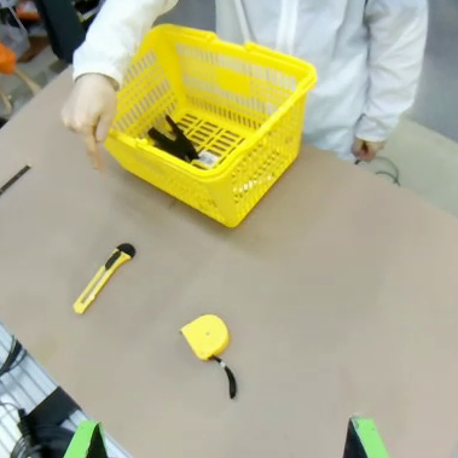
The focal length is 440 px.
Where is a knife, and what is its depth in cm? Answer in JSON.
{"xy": [103, 277], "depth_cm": 71.7}
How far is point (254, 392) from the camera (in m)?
0.600
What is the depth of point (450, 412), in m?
0.531
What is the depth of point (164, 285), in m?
0.696
